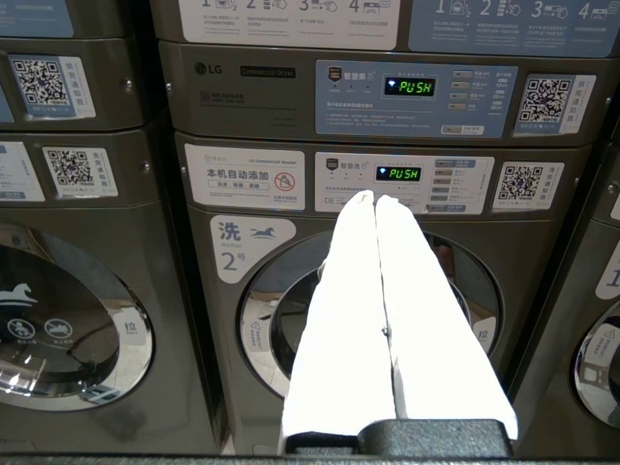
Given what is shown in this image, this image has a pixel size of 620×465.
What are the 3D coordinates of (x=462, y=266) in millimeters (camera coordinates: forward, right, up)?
(777, 287, -63)

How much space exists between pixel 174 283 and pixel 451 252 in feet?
1.799

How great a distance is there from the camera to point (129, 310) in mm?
887

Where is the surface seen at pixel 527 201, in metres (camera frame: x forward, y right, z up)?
(0.697, 0.370, 0.053)

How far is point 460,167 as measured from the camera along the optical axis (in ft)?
2.164

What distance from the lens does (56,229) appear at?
0.780 meters

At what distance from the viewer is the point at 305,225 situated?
2.414ft

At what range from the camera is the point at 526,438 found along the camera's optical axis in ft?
3.369

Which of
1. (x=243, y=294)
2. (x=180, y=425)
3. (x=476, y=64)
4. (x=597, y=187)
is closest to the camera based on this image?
(x=476, y=64)

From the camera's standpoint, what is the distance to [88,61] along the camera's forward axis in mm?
621

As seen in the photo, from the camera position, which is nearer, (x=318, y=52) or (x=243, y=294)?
(x=318, y=52)

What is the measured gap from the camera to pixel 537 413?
98.2 cm

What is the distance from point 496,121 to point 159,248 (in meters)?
0.632

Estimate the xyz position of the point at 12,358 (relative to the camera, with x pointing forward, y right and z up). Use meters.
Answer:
(0.993, -0.675, -0.288)

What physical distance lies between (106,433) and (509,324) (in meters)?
1.043

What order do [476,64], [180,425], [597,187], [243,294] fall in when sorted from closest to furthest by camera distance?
1. [476,64]
2. [597,187]
3. [243,294]
4. [180,425]

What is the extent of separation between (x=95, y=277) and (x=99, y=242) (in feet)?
0.293

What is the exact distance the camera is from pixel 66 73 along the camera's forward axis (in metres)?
0.629

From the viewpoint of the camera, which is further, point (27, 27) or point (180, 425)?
point (180, 425)

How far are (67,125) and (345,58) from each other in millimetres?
438

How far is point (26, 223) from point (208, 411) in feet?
2.121

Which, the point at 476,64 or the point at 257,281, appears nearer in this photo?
the point at 476,64

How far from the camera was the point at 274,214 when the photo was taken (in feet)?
2.386
